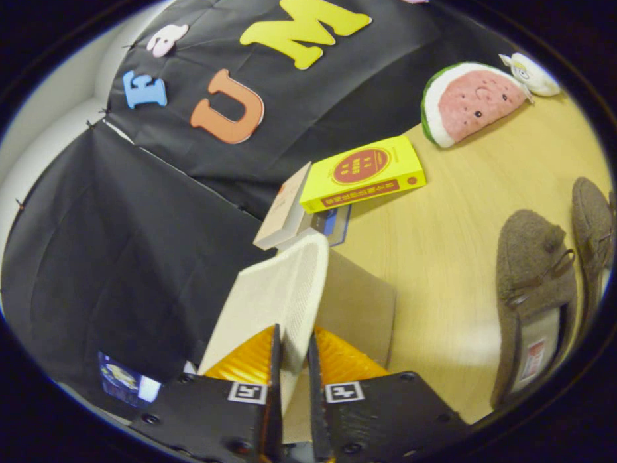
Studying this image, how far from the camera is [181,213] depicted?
35.94 inches

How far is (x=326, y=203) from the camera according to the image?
462 millimetres

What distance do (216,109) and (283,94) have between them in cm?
32.3

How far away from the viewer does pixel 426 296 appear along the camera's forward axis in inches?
9.30

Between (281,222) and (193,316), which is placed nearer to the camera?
(281,222)

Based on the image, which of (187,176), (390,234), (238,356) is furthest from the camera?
(187,176)

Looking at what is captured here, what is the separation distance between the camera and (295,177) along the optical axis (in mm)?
686

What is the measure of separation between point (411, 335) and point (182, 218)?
1042 millimetres

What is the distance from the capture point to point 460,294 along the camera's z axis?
197 mm

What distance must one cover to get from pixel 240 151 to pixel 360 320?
0.892 metres

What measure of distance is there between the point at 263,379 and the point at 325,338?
0.182 feet

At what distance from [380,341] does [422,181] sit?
0.323 metres

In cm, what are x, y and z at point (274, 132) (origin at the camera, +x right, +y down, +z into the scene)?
(-12.9, -44.1, 73.9)

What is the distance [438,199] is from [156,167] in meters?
1.247

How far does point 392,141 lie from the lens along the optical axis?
45.0cm

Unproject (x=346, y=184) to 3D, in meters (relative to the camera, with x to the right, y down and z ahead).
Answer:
(0.079, -0.113, 0.431)

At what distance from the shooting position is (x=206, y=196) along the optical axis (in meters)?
0.998

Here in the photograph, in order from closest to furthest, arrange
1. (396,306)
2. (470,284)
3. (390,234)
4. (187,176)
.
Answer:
1. (470,284)
2. (396,306)
3. (390,234)
4. (187,176)

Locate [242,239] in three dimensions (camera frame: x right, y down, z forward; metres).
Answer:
(-0.327, 0.047, 1.032)

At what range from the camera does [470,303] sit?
17.8 centimetres

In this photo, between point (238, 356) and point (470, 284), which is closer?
point (238, 356)

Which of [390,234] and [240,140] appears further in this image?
[240,140]

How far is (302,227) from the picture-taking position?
0.495m
